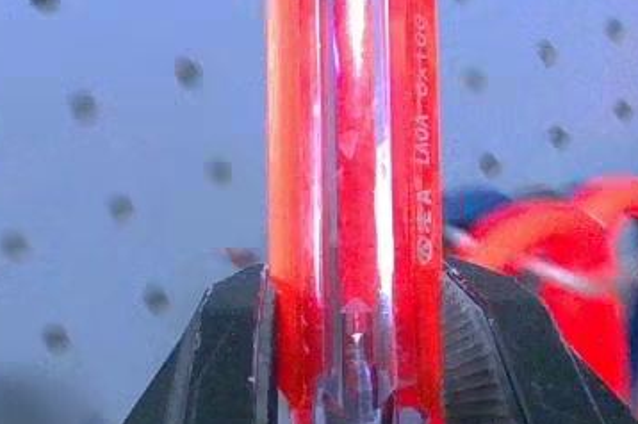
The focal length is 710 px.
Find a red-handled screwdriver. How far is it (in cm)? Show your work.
Pixel: (353, 221)
Edges: (270, 259), (441, 253)
Size in pixels = √((441 - 270)² + (259 - 253)²) = 171 px
True size ≈ 2.3 cm
Distance from the camera = focal length · true size / size in pixels = 710 · 2.3 / 171 = 9.5 cm
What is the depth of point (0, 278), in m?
0.165
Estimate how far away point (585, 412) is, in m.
0.068
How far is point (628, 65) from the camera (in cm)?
21.0
